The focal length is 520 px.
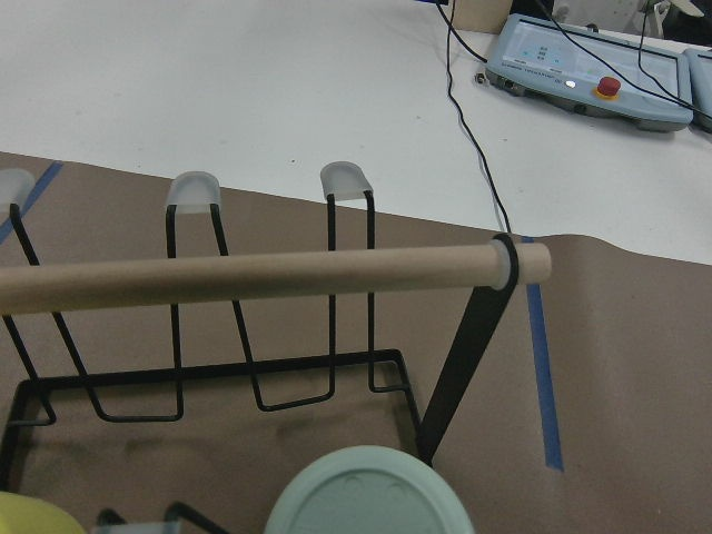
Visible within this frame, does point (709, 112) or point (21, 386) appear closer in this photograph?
point (21, 386)

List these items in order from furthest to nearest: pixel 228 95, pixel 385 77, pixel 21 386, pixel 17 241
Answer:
pixel 385 77, pixel 228 95, pixel 17 241, pixel 21 386

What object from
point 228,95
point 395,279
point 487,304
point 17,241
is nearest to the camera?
point 395,279

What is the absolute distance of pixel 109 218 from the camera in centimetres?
40.6

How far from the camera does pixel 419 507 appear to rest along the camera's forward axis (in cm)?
14.4

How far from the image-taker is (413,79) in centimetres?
78.8

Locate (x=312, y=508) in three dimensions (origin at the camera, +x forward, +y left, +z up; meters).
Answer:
(0.144, 0.012, -0.067)

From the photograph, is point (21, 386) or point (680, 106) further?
point (680, 106)

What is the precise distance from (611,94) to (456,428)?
61.6cm

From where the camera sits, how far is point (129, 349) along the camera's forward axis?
1.090 feet

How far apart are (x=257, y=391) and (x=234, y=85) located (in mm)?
568

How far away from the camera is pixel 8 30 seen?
0.78 meters

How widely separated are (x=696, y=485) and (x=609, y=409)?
0.204ft

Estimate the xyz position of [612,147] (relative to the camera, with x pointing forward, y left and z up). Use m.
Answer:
(0.717, -0.355, 0.170)

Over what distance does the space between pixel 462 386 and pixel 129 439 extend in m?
0.20

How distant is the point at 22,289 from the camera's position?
14.5cm

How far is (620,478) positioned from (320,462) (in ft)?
0.79

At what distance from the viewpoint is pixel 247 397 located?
318 mm

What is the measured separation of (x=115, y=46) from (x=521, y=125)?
0.61m

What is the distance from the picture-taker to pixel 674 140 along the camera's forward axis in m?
0.74

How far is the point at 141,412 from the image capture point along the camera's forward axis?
30.6cm

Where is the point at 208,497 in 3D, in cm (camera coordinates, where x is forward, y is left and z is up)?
(27.8, 8.0, -12.3)

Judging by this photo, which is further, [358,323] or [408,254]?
[358,323]
